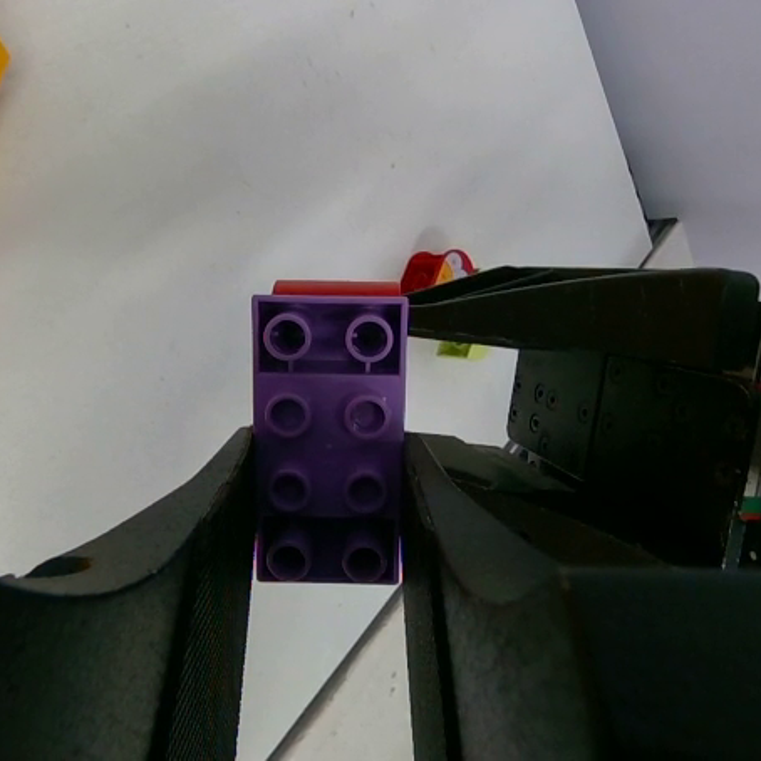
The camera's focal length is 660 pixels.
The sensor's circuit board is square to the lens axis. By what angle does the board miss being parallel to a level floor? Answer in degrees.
42
